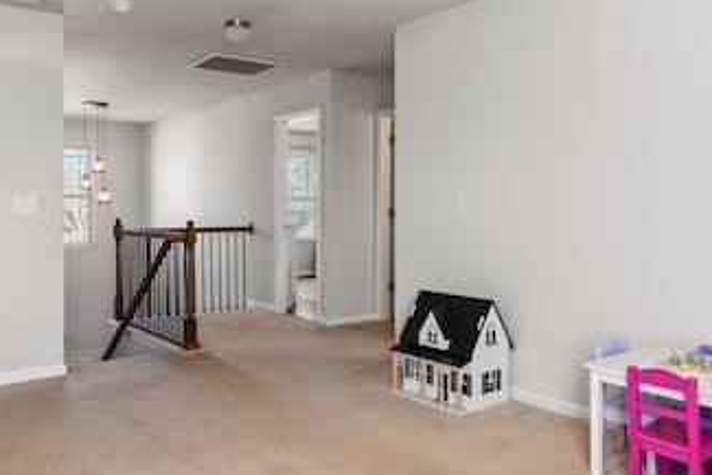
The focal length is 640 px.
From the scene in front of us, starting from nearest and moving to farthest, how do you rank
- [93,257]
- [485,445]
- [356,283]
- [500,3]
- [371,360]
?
[485,445] < [500,3] < [371,360] < [356,283] < [93,257]

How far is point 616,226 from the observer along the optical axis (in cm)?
318

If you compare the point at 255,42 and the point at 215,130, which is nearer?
the point at 255,42

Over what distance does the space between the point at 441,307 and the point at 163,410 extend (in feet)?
5.43

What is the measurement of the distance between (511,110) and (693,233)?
1228 mm

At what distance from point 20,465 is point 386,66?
4213 millimetres

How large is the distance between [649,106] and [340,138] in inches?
131

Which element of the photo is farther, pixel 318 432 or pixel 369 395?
pixel 369 395

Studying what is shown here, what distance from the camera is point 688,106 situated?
2852 millimetres

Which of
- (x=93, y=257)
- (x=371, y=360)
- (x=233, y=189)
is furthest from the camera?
(x=93, y=257)

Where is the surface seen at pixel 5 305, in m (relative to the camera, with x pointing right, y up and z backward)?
(-2.19, -0.41, -4.14)

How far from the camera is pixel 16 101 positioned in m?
4.09

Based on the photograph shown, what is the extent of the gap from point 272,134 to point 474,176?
3269 millimetres

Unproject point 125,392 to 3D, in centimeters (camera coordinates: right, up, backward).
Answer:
(-138, -93, -399)

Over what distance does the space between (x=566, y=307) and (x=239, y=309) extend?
14.0ft

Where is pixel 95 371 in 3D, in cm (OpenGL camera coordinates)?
(-176, -90, -450)

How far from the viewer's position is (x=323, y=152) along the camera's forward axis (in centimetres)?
591

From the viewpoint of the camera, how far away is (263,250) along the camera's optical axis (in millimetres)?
6859

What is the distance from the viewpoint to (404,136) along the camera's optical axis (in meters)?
4.39

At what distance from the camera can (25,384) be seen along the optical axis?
4172 mm

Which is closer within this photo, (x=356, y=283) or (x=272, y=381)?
(x=272, y=381)

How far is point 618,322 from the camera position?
3.20m

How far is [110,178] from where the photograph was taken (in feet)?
32.3
